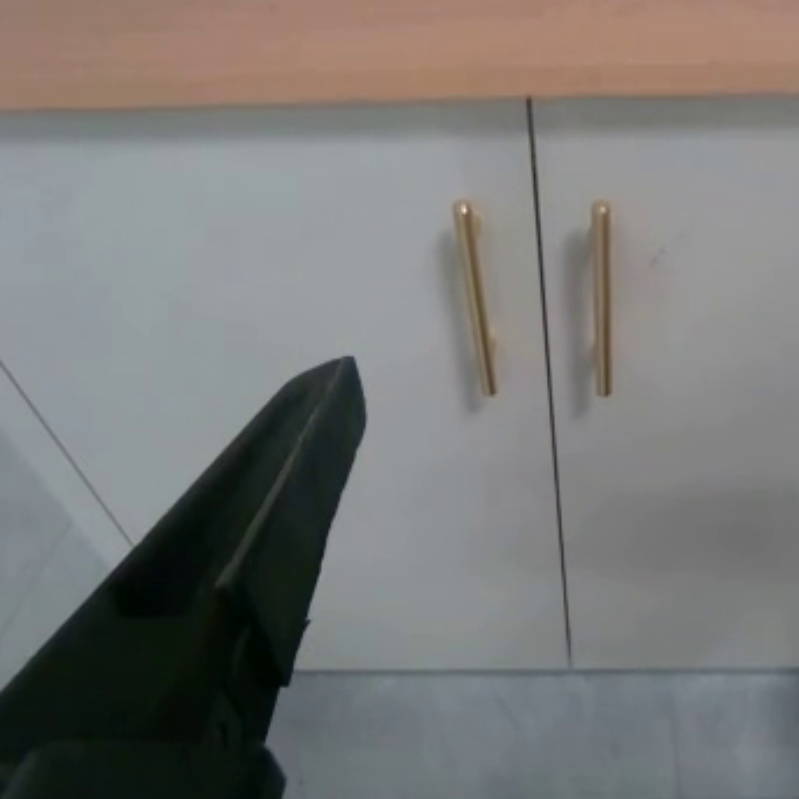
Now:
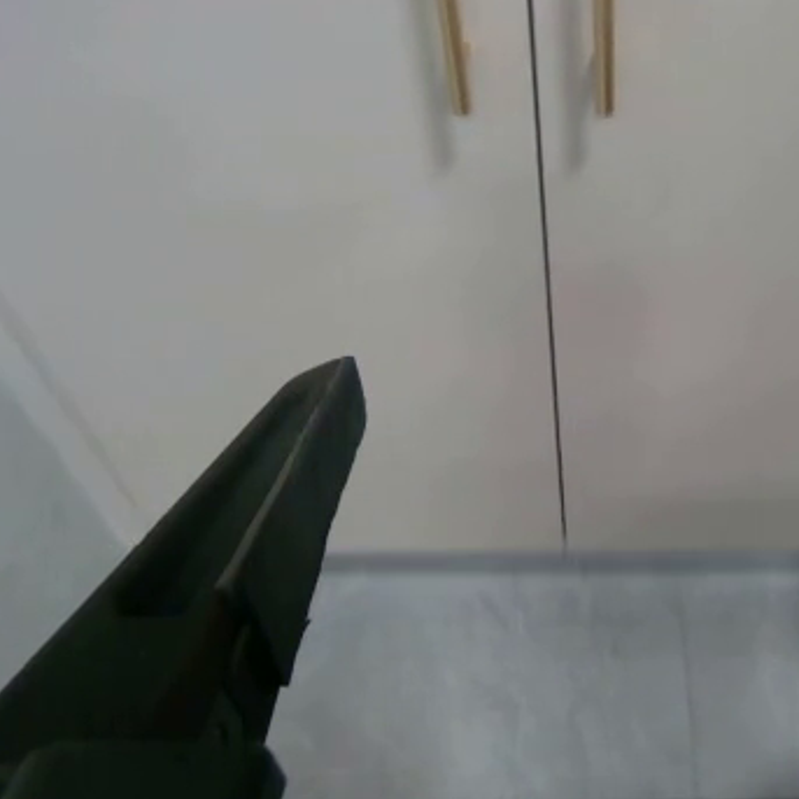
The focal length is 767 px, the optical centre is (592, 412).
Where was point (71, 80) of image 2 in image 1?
[179, 373]
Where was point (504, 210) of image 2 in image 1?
[522, 449]
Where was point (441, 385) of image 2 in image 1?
[467, 559]
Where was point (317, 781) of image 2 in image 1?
out of view
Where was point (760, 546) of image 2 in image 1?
[739, 664]
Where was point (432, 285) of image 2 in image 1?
[461, 495]
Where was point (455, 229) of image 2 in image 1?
[482, 460]
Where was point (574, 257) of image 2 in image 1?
[579, 477]
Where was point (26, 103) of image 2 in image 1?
[142, 387]
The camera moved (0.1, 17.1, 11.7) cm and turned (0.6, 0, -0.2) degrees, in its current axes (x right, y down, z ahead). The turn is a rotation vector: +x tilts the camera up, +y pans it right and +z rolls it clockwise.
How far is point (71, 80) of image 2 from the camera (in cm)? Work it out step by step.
Same point in image 1: (179, 373)
Lens distortion: small
Corrected for the turn = (179, 373) rotated by (-0.6, 0, 0.2) degrees = (179, 380)
Disparity in y = 380 - 80 = 300 px
Pixels from centre = 380 - 412 = -32 px
Depth = (focal length · move down - pixels from centre · move ahead) / disparity = (767 · 17.1 - (-32) · 11.7) / 300 = (13115.7 - (-374.4)) / 300 = 13490.1 / 300 = 45.0 cm
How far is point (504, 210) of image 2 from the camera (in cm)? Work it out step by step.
Same point in image 1: (522, 449)
Lens distortion: small
Corrected for the turn = (522, 449) rotated by (-0.6, 0, 0.2) degrees = (522, 457)
Disparity in y = 457 - 210 = 247 px
Pixels from centre = 457 - 412 = 45 px
Depth = (focal length · move down - pixels from centre · move ahead) / disparity = (767 · 17.1 - 45 · 11.7) / 247 = (13115.7 - 526.5) / 247 = 12589.2 / 247 = 51.0 cm
